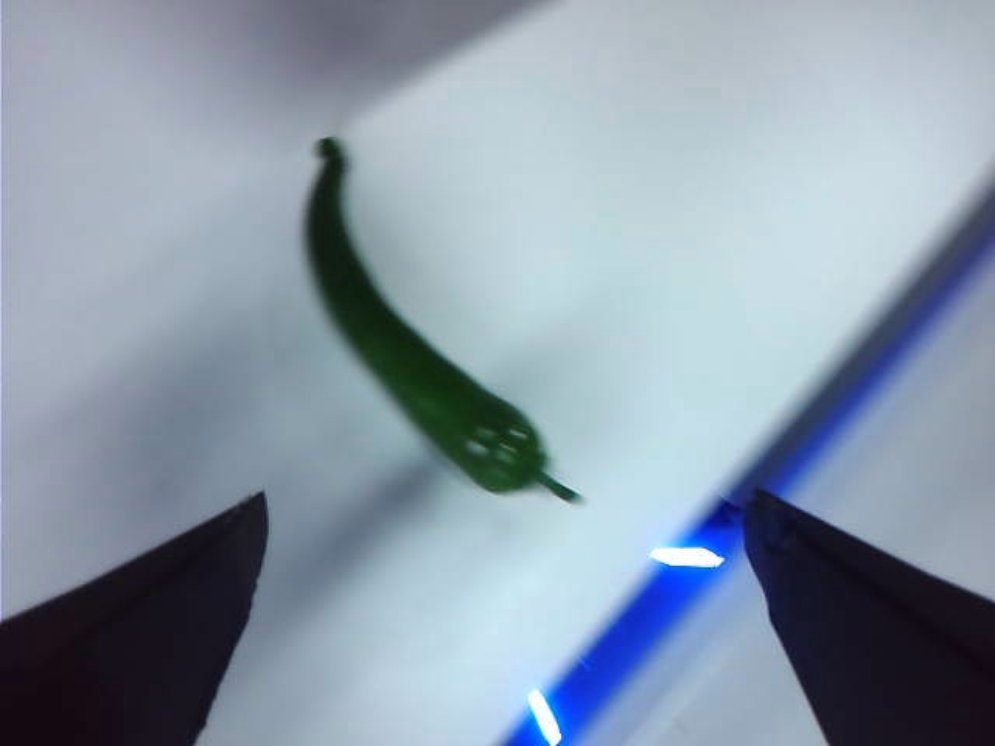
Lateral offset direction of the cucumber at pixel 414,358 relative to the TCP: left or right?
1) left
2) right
1) left
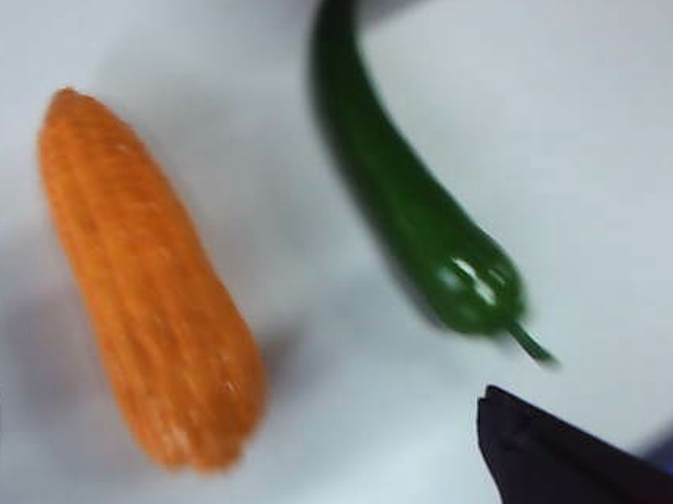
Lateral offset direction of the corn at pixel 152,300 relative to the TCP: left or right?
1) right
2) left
2) left
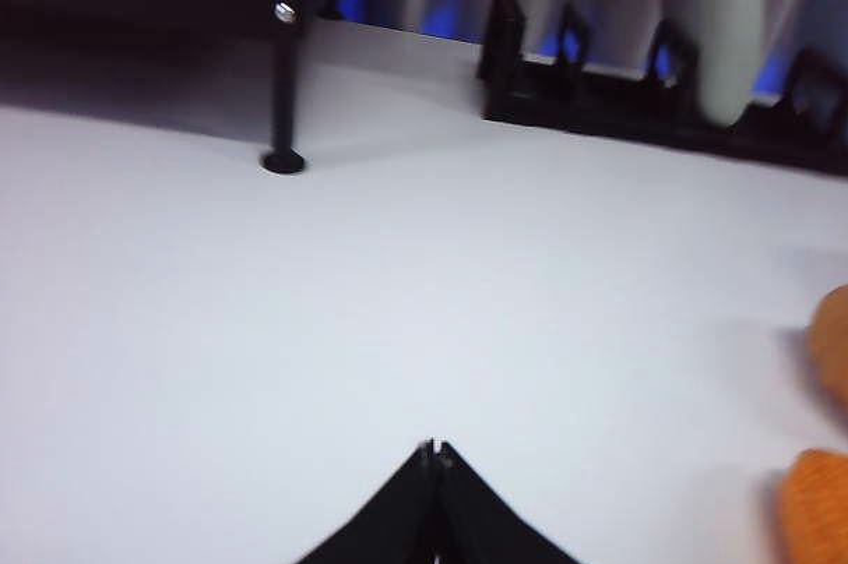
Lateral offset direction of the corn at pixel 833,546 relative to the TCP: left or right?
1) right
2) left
1) right
